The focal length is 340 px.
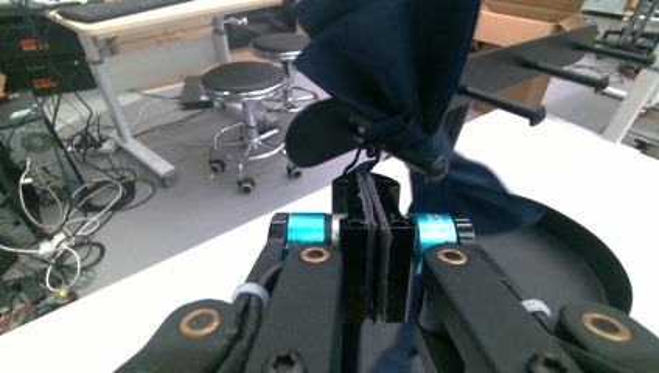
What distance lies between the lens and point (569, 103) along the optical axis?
7.251 ft

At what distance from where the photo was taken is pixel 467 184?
0.434ft

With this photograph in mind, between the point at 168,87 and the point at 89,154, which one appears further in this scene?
the point at 168,87

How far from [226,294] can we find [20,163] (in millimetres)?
1331

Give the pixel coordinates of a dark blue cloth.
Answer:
(389, 64)

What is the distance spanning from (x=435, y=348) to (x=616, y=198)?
435mm

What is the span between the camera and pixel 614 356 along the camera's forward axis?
4.9 centimetres

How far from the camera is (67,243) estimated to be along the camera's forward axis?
114.8cm

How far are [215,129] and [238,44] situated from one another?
76.4 centimetres

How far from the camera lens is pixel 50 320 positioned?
27.2 centimetres

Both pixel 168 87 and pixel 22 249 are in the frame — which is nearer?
pixel 22 249

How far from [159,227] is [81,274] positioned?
26.9 centimetres

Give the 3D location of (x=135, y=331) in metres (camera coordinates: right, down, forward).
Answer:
(-0.152, 0.114, 0.262)

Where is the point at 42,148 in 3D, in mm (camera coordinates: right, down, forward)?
(-1032, -137, 1203)

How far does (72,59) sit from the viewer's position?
200.2 cm

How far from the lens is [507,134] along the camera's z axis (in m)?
0.495

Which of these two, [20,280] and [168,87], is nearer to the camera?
[20,280]

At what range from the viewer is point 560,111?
2.114 m
